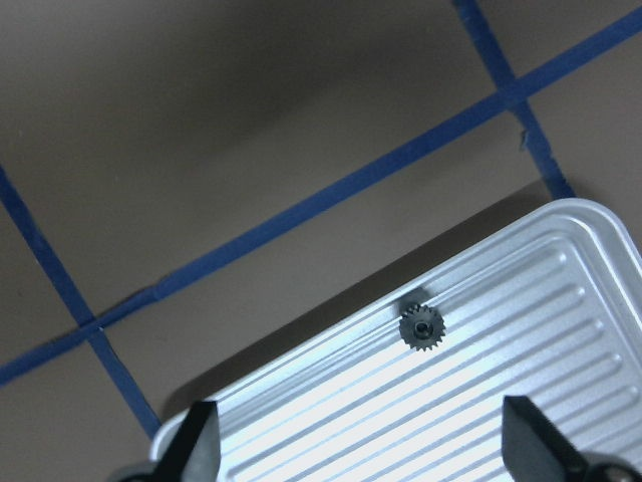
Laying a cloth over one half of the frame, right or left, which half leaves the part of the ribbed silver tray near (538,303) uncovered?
Left.
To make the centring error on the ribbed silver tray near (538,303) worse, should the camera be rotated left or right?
Left.
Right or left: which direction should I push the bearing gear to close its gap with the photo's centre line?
Left.
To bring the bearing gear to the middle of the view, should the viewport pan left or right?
Right.
